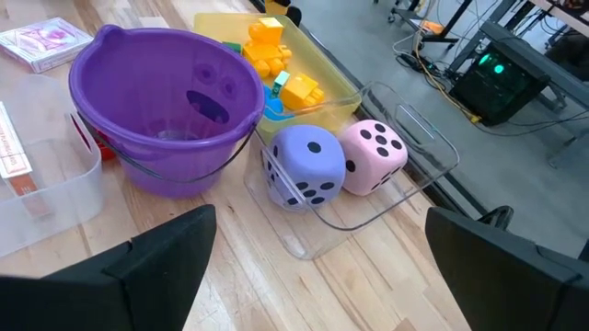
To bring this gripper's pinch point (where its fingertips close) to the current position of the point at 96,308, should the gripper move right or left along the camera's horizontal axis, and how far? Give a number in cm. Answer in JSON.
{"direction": "left", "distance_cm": 4.6}

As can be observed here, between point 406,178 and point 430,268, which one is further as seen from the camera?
point 406,178

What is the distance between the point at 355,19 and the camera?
120.90 inches

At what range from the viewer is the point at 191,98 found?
37.2cm

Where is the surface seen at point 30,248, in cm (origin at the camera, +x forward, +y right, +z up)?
(27.5, -24.4, -7.6)

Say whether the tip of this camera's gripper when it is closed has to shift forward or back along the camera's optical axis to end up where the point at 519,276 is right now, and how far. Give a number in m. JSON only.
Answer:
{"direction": "back", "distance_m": 0.041}

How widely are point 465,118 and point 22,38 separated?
9.244 feet

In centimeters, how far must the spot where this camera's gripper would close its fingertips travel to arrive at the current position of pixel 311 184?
23.2

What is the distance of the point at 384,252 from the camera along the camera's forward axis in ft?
1.30

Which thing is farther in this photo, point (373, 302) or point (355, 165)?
point (355, 165)

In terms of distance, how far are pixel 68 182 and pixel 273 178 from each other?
0.639 ft

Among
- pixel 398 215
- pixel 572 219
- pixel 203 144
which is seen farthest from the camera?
pixel 572 219

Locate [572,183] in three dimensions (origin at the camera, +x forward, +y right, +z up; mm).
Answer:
(2410, 2258, -134)

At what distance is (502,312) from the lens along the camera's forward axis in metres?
0.07

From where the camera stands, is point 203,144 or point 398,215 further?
point 398,215

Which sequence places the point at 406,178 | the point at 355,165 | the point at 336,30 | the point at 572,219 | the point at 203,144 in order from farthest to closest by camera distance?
the point at 336,30
the point at 572,219
the point at 406,178
the point at 355,165
the point at 203,144

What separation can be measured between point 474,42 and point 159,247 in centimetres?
316.7

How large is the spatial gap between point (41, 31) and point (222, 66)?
291 mm

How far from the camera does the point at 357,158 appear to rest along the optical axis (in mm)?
393

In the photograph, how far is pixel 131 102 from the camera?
0.33 meters

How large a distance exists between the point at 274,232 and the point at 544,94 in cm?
390.8

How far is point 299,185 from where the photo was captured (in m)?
0.34

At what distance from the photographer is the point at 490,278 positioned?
0.252 feet

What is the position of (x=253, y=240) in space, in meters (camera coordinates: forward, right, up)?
(0.349, -0.048, -0.086)

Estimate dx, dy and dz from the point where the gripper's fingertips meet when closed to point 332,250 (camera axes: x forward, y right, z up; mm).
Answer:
(267, 37, -87)

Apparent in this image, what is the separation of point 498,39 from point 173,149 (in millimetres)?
2940

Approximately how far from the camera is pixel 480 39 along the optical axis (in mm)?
2536
